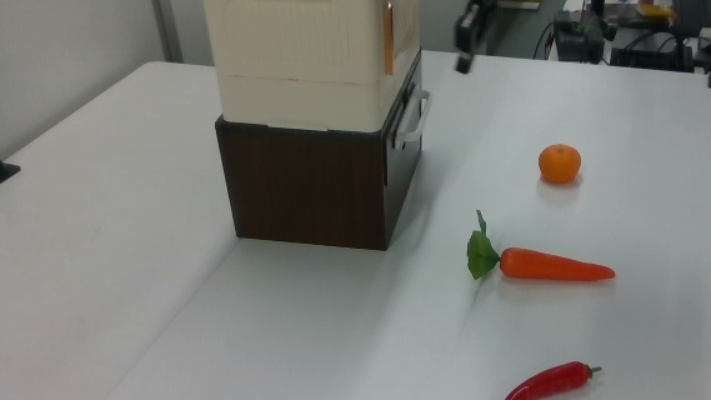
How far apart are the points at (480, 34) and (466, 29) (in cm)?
4.9
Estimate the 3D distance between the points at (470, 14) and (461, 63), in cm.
9.2
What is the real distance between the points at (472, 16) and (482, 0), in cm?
2.5
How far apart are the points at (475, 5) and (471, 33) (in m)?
0.039
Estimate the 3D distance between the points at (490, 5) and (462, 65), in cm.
9.4
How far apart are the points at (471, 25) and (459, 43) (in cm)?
5.0
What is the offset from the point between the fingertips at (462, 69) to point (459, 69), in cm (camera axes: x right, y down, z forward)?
-0.6, 0.1, -0.6
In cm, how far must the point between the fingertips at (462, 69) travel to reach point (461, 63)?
1.9
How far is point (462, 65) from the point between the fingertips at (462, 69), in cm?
1.9
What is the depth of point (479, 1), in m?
1.044
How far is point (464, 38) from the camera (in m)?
1.069
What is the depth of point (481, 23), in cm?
107.9
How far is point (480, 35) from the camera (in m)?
1.091
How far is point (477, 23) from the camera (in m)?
1.069
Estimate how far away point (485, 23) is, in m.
1.076
